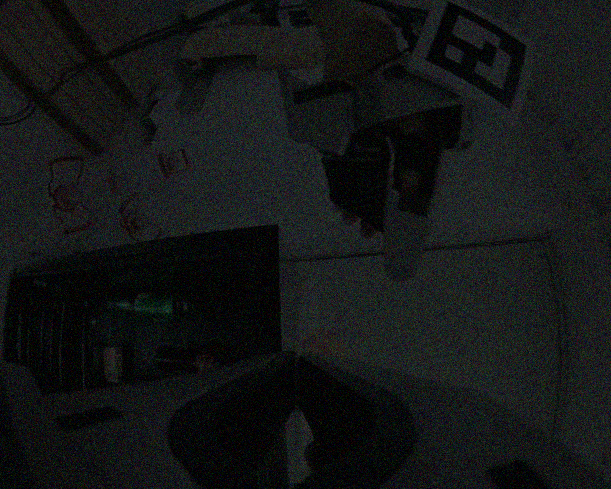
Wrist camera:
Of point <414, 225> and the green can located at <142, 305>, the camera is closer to point <414, 225>.
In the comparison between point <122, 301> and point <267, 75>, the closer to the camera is point <122, 301>.
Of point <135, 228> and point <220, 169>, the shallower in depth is point <135, 228>.
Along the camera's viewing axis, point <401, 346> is 29.6 inches out.
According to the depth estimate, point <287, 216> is 30.6 inches from the camera.
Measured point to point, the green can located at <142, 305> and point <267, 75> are 58.9 inches apart.
